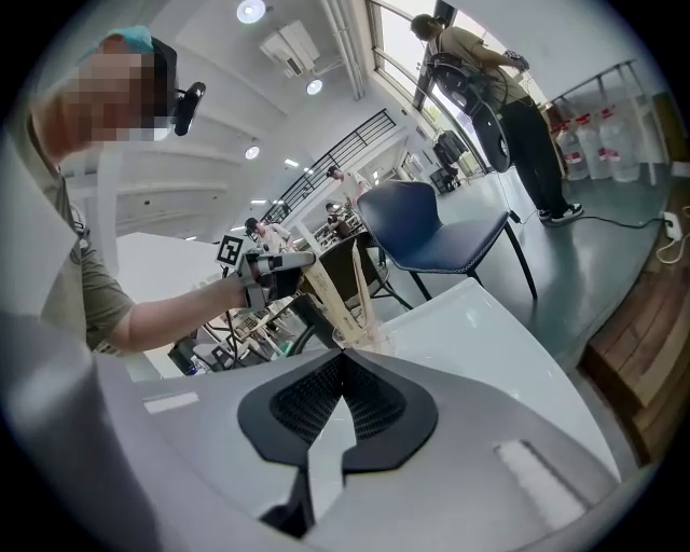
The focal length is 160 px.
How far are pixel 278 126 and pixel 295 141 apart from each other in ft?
2.858

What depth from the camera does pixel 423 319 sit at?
0.939 feet

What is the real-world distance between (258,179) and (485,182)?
762.3cm

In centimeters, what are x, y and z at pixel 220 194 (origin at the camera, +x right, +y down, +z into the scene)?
(-552.2, -337.5, 576.8)

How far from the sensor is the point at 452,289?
11.36 inches

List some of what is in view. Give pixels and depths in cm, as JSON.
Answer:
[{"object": "cup", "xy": [377, 343], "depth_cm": 26.0}]

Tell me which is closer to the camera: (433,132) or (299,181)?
(433,132)

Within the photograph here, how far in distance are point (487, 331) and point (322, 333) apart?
0.917ft

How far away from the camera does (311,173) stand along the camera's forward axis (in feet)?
18.829

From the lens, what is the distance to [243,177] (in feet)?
18.419

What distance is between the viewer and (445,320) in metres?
0.253

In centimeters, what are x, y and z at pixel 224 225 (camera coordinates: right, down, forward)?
(-600.8, -225.3, 687.5)

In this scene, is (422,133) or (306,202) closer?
(422,133)

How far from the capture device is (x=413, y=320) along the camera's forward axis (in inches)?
11.83

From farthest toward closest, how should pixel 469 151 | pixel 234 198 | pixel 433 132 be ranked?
pixel 234 198 → pixel 433 132 → pixel 469 151

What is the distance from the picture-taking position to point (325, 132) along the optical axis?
4.950m

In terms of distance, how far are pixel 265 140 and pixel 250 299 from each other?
7.412m

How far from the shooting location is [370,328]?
0.863 ft
